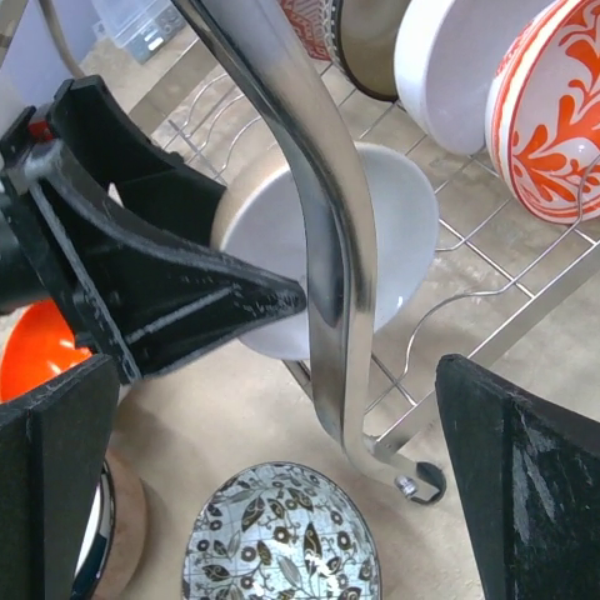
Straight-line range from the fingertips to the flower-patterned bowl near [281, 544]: 0.197m.
